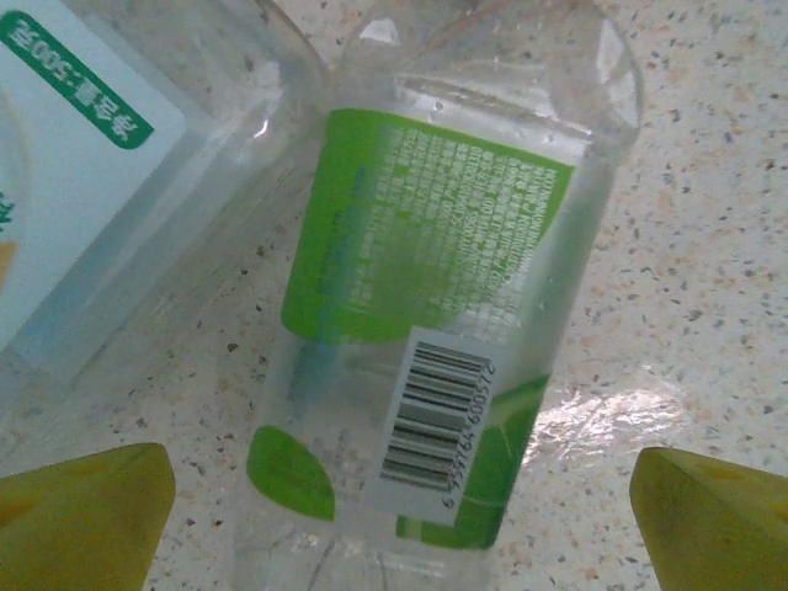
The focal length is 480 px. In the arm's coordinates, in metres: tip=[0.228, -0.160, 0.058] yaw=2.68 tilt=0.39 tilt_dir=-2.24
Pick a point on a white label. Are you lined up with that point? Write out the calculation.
White label: at (434, 427)
Where the gripper would land: (400, 470)
Error right in the image ≈ 0.005 m
Error up in the image ≈ 0.013 m
Image right, in the arm's axes = (cos(yaw), sin(yaw)) = (cos(2.68), sin(2.68)) = (-0.895, 0.445)
Image up, in the arm's axes = (-sin(yaw), cos(yaw)) = (-0.445, -0.895)
Move = error right × image right + error up × image up = 0.005 × (-0.895, 0.445) + 0.013 × (-0.445, -0.895) = (-0.010, -0.009) m
Target = tip + move = (0.228, -0.160) + (-0.010, -0.009) = (0.218, -0.169) m
Distance to move = √((-0.010)² + (-0.009)²) = 0.013 m
Lined up (within 0.02 m)? 0.013 < 0.02, so yes
